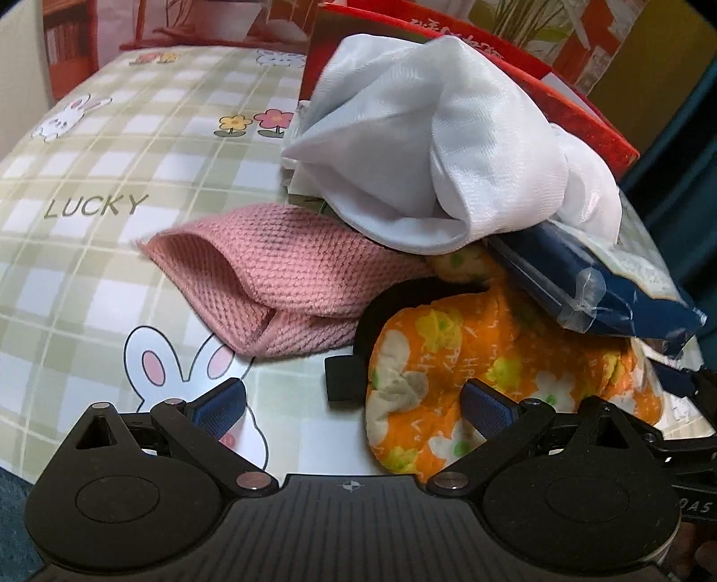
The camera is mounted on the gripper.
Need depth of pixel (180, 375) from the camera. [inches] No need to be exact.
6
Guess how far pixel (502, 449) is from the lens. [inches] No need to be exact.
3
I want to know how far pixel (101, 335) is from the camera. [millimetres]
147
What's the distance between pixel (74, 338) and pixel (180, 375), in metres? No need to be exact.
0.07
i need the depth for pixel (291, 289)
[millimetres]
156
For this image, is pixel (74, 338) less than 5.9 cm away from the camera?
No.
